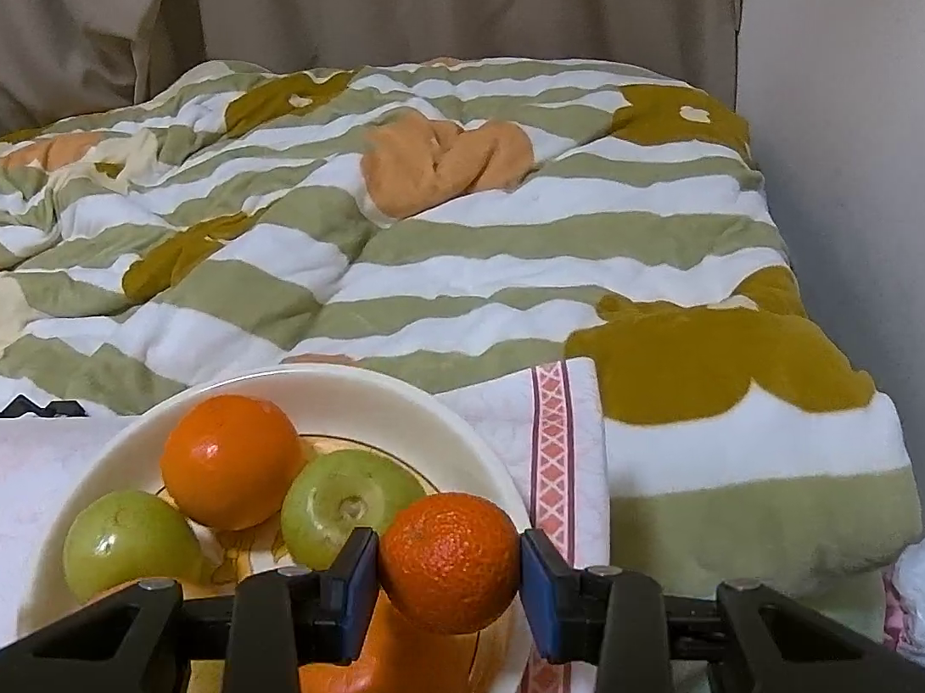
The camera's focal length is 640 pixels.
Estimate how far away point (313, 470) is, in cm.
20.9
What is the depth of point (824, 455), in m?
0.34
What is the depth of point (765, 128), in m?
0.92
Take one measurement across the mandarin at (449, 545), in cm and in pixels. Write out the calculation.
Physical size ≈ 3.2 cm
Endpoints: (449, 492), (449, 634)
Size in pixels = 634 - 492 = 142 px
